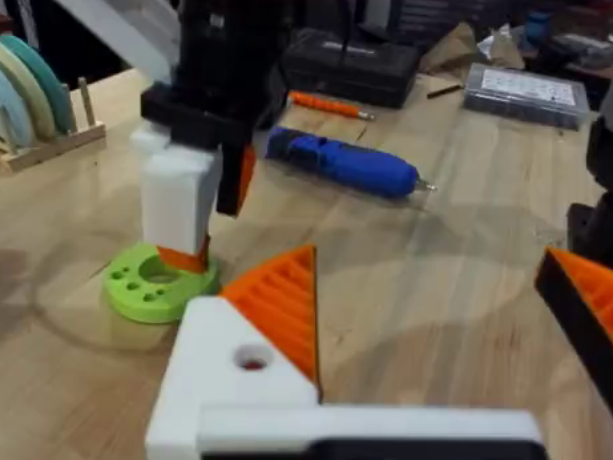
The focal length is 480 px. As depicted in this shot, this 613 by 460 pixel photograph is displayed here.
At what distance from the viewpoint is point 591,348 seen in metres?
0.163

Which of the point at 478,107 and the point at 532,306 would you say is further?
the point at 478,107

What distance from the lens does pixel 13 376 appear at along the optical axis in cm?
32.3

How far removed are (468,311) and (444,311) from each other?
0.021 meters

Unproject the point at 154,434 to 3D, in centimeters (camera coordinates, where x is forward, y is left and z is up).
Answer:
(11.1, 3.5, -4.7)

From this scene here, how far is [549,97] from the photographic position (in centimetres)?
80.7

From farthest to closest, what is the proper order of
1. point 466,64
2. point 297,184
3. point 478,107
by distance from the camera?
point 466,64
point 478,107
point 297,184

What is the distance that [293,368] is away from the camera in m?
0.128

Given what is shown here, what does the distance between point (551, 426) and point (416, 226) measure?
0.776 ft

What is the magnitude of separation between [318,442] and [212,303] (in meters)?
0.066

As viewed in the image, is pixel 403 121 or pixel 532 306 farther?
pixel 403 121

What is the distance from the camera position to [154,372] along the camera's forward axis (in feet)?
1.098

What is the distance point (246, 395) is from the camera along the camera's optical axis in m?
0.118

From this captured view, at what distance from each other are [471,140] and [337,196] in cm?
27.7

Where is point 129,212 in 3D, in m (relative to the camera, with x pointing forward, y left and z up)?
(0.487, 0.176, 0.018)

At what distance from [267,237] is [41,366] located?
8.59 inches

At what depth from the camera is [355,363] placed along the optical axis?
35.5 cm

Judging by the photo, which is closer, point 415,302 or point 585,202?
point 415,302

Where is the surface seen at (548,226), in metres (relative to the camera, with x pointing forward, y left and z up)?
(0.533, -0.269, 0.004)

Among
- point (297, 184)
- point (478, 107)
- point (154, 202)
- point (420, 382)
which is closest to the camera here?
point (154, 202)

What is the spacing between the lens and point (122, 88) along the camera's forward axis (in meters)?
0.756

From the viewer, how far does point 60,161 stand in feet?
1.827

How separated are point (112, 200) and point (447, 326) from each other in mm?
351
